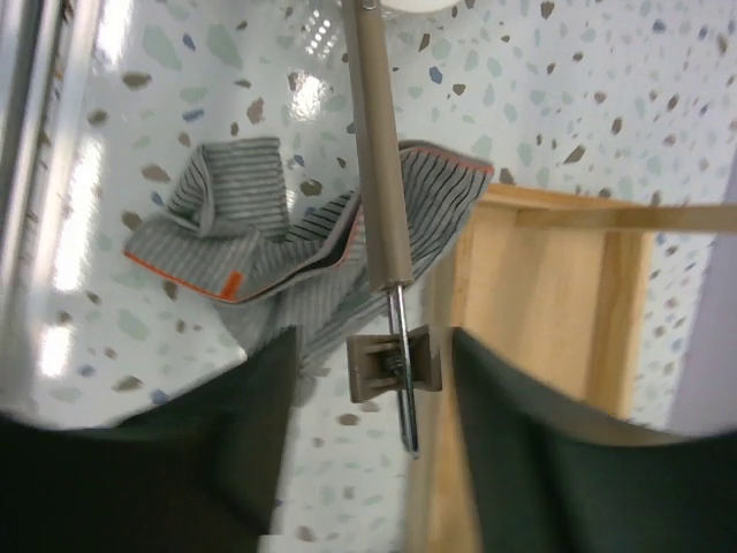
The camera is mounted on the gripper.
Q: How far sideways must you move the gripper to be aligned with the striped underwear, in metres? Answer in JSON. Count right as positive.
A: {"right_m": -0.120}
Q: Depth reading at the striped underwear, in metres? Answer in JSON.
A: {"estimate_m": 0.357}
